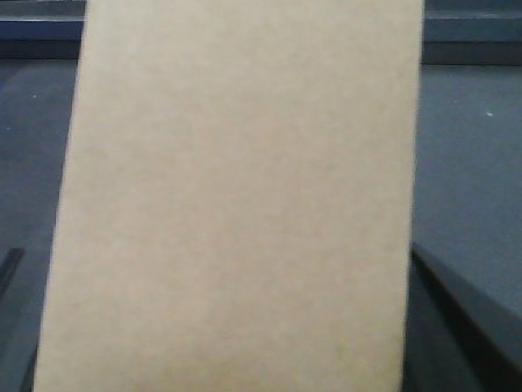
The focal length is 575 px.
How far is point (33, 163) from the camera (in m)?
0.811
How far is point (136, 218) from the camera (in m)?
0.084
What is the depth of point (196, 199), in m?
0.084
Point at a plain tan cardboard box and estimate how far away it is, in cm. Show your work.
Pixel: (241, 157)
Edges: (68, 135), (414, 156)
Span in the image = sqrt((414 - 68)^2 + (156 - 135)^2) = 347 px
Actual span: about 5.1 cm
Distance = focal length * actual span / span in the image = 575 * 5.1 / 347 = 8.5 cm
